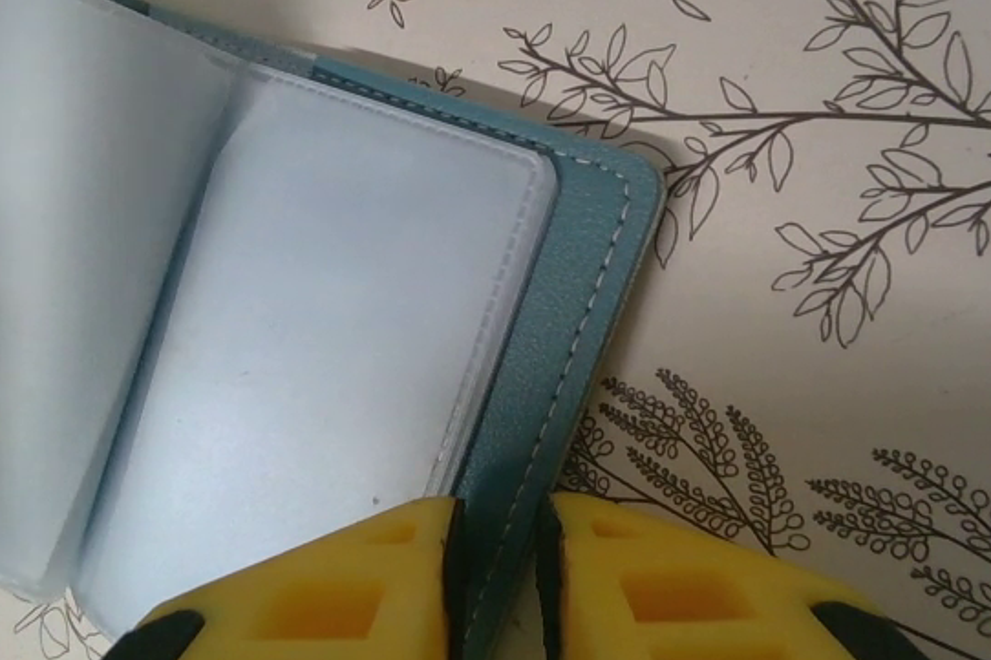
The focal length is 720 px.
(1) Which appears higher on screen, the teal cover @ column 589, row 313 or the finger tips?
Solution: The teal cover @ column 589, row 313
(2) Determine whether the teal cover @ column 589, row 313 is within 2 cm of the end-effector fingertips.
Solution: No
